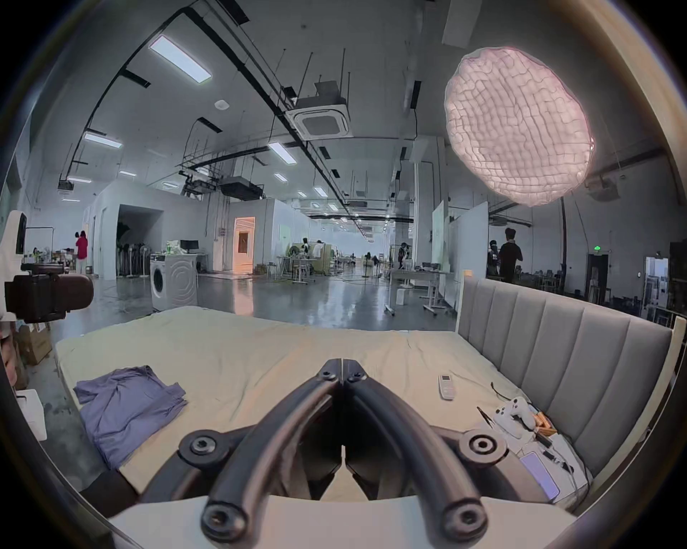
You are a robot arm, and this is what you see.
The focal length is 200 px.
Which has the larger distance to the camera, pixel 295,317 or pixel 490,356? Of pixel 295,317 and pixel 490,356, the more distant from the viewpoint is pixel 295,317.
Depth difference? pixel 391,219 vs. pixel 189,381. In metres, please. Taking pixel 189,381 as the reference, pixel 391,219 is farther away by 6.6 m.
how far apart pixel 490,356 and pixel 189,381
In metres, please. The direct distance between pixel 490,356 and pixel 189,381 works out to 1.2 m.
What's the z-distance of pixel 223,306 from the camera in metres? The camera is separated from pixel 223,306 by 3.1 m.
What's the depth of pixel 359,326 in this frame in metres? The camera sees pixel 359,326 at a depth of 2.7 m.
